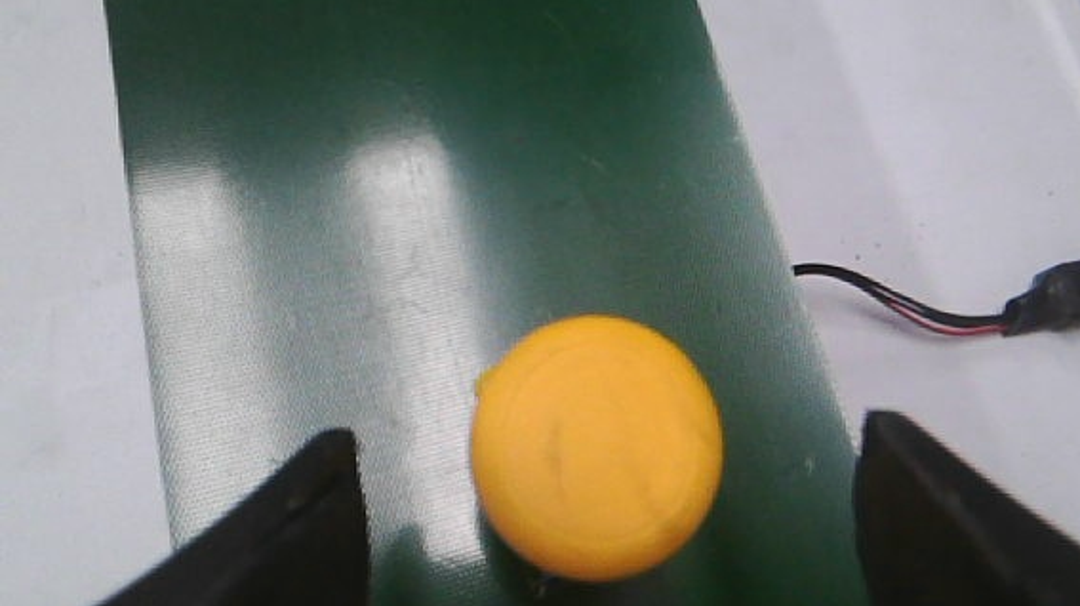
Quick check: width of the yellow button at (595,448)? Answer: 1.6 in
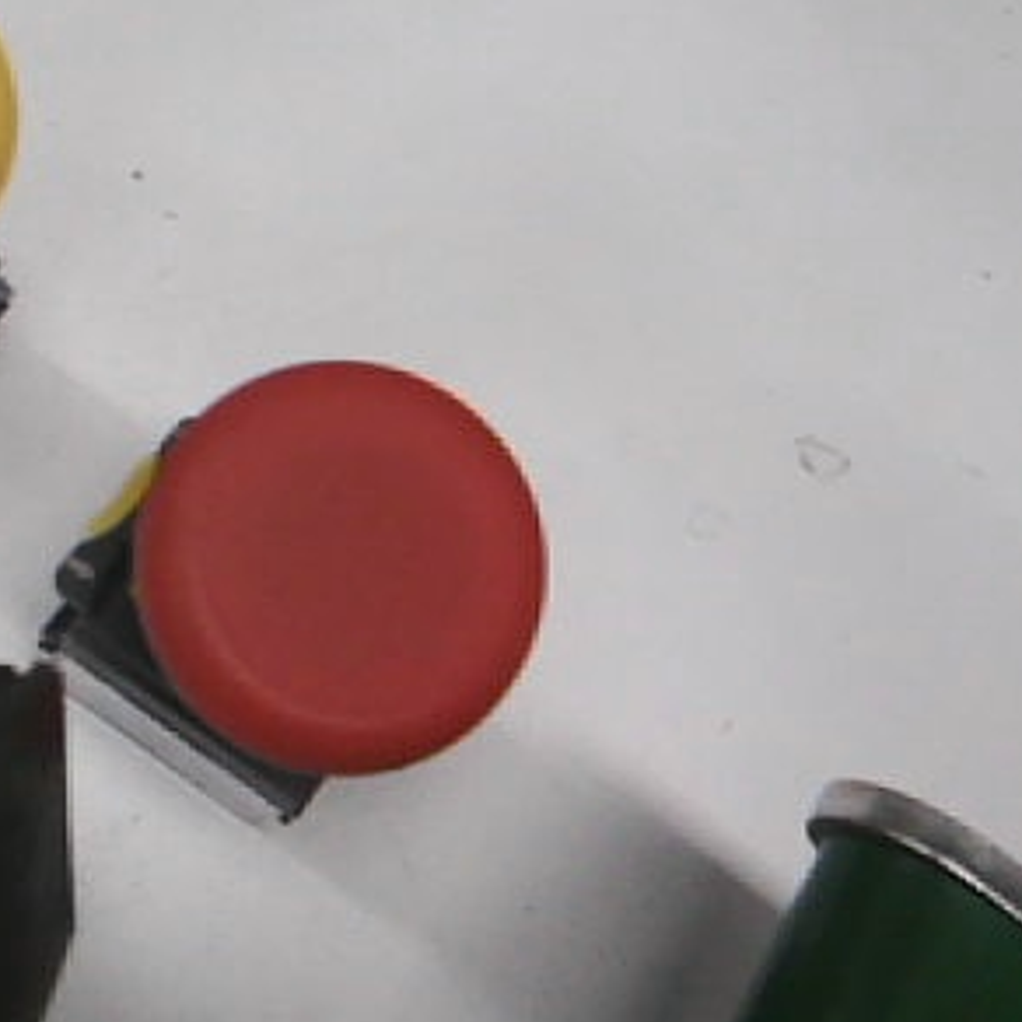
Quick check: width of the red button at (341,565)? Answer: 1.6 in
